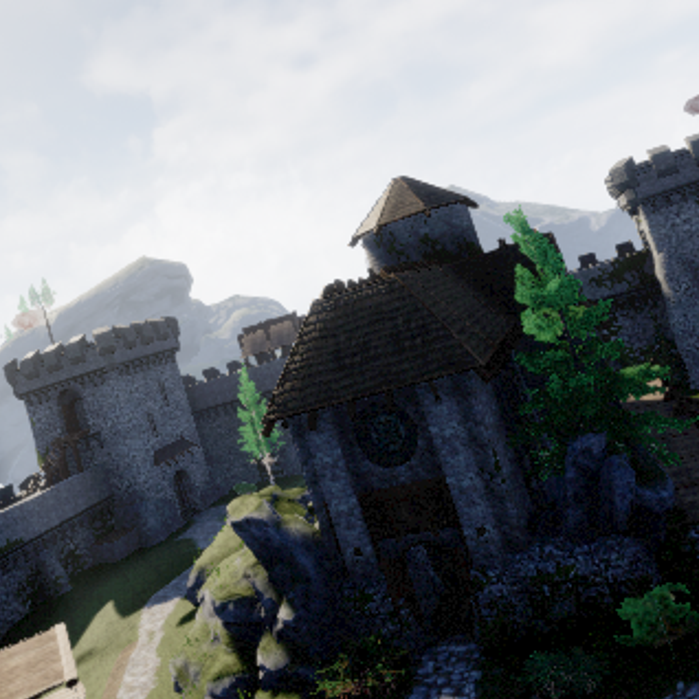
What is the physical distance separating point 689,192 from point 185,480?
1824 inches

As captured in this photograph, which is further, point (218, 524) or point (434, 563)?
point (218, 524)

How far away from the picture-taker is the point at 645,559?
66.4 feet

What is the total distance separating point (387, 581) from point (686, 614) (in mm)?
7670

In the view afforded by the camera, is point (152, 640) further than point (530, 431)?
Yes

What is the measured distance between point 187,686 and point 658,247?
44.6 m

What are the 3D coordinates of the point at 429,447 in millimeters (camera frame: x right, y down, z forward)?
(2215, 2732, 21842)

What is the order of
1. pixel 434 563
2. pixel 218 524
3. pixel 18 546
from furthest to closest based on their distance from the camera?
pixel 218 524 > pixel 18 546 > pixel 434 563

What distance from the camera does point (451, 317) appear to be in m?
23.0

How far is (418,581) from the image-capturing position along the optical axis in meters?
24.2

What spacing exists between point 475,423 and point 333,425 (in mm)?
4272

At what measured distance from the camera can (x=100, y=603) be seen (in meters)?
45.5

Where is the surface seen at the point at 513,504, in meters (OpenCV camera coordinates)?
(4.44, 4.18, 21.35)

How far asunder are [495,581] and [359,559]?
400 centimetres

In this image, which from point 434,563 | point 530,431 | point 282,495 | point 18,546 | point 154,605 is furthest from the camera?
point 18,546

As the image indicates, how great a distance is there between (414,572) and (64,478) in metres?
38.8

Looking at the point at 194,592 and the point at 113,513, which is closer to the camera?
the point at 194,592

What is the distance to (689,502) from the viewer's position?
23.1 metres

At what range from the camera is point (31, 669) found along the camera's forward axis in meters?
20.2

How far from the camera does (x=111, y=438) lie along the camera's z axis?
188ft

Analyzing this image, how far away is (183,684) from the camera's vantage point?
2432cm

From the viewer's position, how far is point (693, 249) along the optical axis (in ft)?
174

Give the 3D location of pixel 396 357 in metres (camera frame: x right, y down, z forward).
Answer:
(1.29, 0.11, 21.61)
